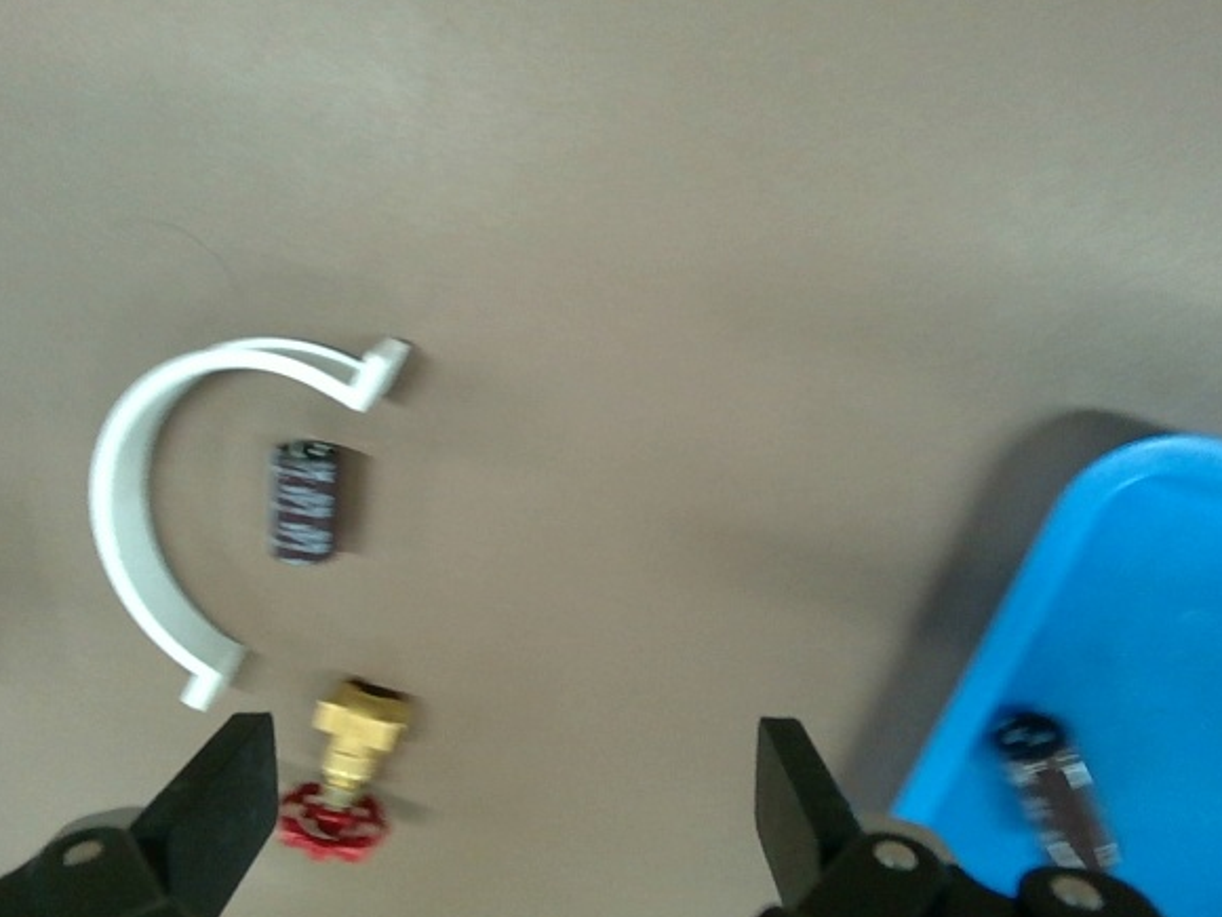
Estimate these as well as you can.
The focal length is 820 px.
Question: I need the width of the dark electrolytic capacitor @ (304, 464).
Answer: 2.6 centimeters

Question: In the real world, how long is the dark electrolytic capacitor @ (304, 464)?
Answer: 5.1 centimeters

